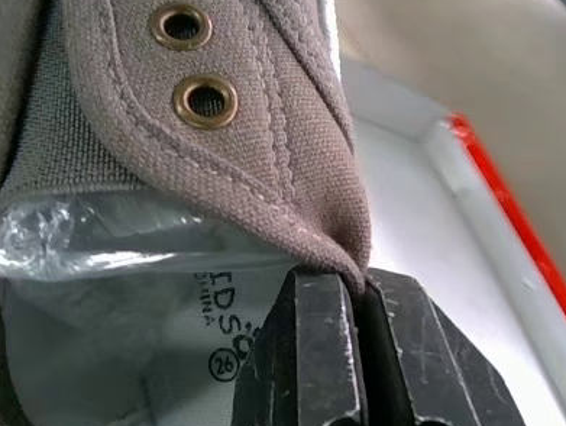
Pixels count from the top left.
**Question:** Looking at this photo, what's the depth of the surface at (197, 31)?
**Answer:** The surface at (197, 31) lies at roughly 101 mm from the camera.

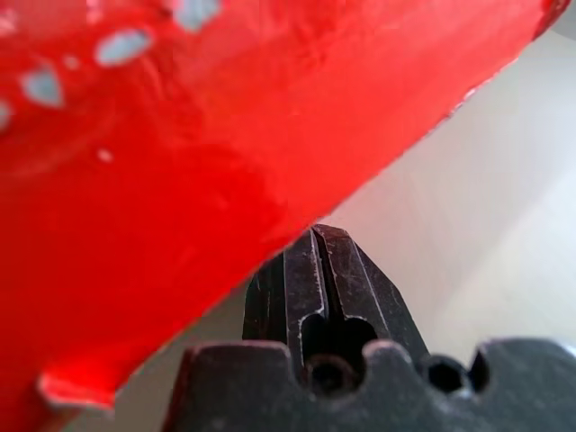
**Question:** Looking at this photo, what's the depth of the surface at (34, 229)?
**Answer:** The surface at (34, 229) lies at roughly 49 mm from the camera.

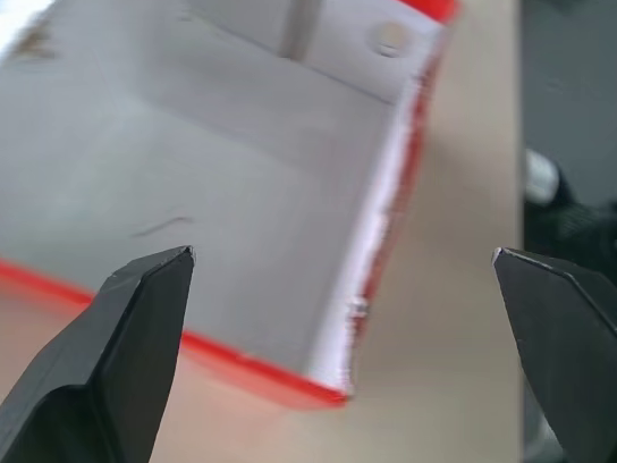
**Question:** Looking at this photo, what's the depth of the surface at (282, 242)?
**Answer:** The surface at (282, 242) lies at roughly 228 mm from the camera.

